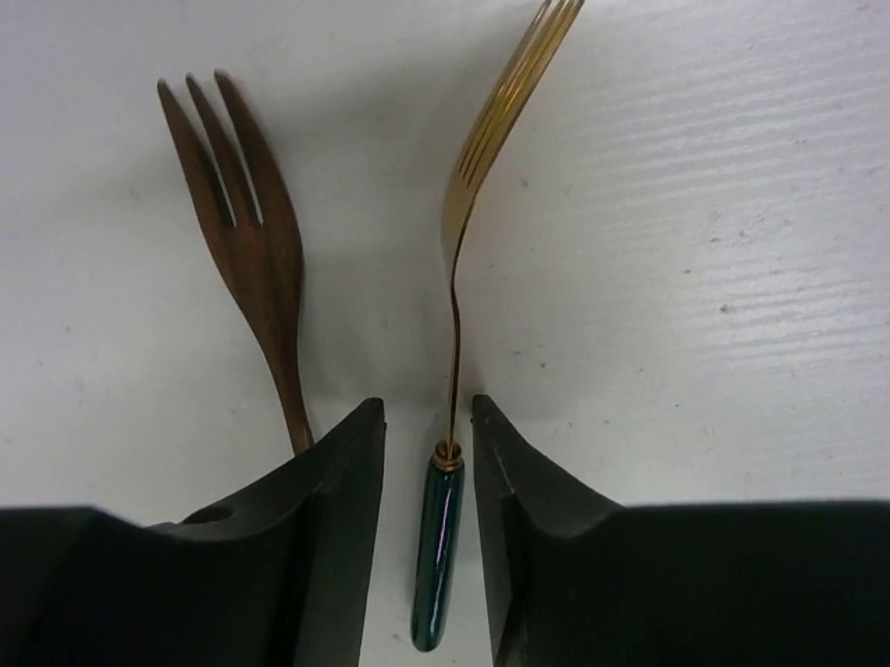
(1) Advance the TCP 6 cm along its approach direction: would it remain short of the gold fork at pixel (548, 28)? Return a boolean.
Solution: False
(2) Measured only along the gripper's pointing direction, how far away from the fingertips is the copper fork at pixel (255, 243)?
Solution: Approximately 2.4 cm.
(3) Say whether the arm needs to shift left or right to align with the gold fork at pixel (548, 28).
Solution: Right.
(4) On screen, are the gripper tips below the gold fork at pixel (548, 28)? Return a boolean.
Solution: True.
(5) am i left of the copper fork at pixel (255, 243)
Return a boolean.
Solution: False
